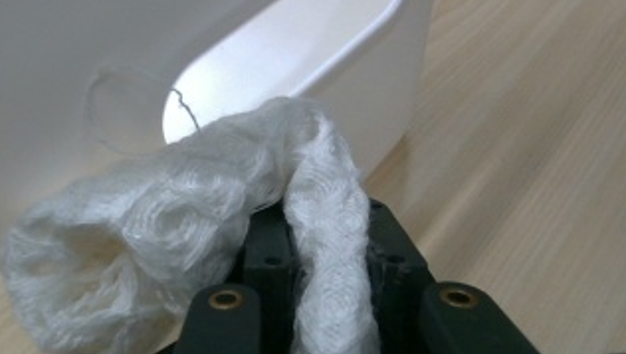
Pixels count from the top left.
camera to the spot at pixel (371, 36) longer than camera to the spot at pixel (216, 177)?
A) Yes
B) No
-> A
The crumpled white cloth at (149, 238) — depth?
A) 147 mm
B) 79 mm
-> B
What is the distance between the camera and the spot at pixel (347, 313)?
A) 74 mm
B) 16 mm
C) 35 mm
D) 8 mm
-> A
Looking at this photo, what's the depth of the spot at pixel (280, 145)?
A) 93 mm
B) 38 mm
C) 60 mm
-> A
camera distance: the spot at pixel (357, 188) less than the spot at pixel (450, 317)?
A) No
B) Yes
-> A
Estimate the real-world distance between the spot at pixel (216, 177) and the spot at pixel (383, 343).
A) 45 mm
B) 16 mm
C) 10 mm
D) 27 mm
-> A
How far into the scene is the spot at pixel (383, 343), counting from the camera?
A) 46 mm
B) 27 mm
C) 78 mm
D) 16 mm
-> C
